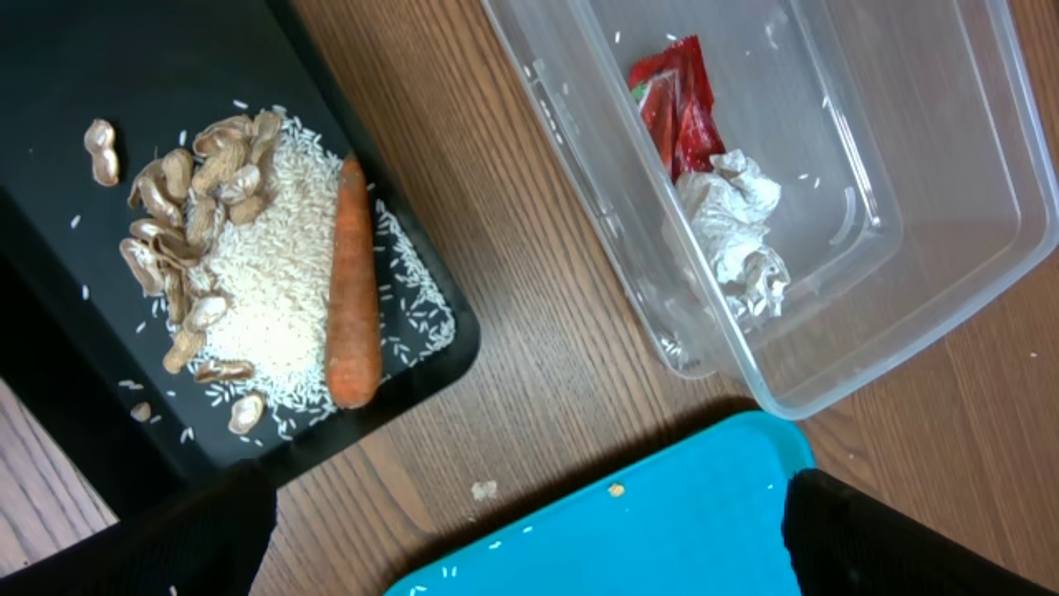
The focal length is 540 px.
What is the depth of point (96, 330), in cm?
26.3
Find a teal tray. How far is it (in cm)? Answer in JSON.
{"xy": [682, 537], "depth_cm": 35.5}
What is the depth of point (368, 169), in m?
0.281
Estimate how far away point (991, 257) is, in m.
0.266
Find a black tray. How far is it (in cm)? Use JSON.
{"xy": [144, 65], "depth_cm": 25.4}
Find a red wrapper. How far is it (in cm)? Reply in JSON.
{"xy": [667, 76], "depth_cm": 29.0}
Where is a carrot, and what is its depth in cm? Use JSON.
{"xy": [351, 353], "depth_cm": 26.3}
